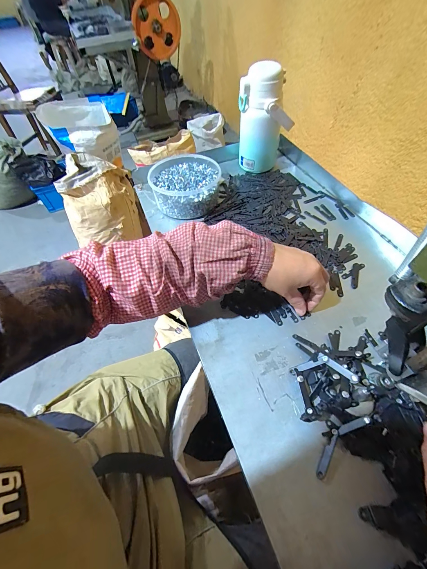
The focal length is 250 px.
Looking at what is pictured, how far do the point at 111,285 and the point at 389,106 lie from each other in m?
1.449

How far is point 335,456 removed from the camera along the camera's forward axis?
10.87 inches

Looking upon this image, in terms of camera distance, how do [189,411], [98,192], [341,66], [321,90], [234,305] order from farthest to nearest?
[321,90] → [341,66] → [98,192] → [189,411] → [234,305]

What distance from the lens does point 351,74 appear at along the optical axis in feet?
3.996

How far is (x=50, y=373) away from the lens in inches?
45.78

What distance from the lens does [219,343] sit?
360 mm

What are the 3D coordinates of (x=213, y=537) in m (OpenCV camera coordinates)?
(0.000, 0.423, 0.416)

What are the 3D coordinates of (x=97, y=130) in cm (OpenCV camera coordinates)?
(-59.4, -79.3, 127.9)

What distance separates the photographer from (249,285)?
0.413 metres

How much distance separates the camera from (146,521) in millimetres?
354

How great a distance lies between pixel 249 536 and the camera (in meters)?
0.424

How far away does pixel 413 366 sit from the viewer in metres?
0.201

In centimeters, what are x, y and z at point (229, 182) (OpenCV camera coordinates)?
(3.8, -24.8, 60.5)

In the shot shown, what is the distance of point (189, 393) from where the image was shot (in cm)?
56.6

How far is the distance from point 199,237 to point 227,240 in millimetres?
36

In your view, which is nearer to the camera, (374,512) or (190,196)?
(374,512)

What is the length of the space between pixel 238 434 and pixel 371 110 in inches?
59.49

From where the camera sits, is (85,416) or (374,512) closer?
(374,512)

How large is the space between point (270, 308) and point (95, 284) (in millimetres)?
252

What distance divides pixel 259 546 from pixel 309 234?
0.535 m

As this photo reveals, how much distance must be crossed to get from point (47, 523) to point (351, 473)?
0.284m

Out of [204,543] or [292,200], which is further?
[292,200]

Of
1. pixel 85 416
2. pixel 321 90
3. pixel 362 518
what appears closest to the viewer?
pixel 362 518
